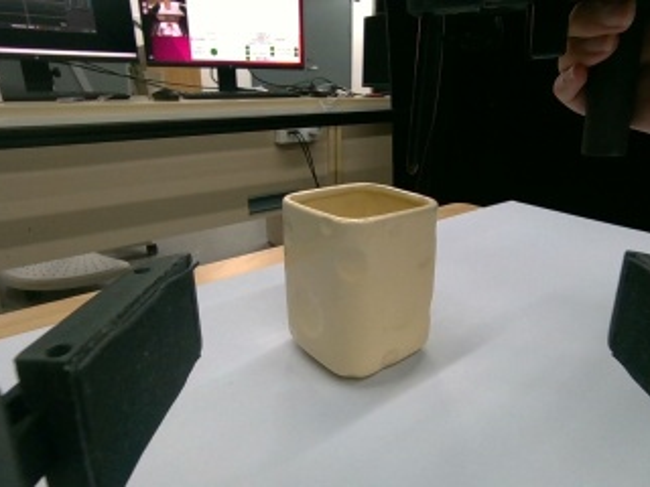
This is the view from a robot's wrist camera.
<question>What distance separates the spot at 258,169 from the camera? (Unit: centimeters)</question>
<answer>155 cm</answer>
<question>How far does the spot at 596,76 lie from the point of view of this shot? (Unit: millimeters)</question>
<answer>224 mm</answer>
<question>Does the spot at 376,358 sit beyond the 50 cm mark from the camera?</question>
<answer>No</answer>
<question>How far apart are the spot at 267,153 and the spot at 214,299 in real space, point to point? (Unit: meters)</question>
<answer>1.21 m</answer>
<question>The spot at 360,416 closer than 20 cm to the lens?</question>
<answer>No</answer>
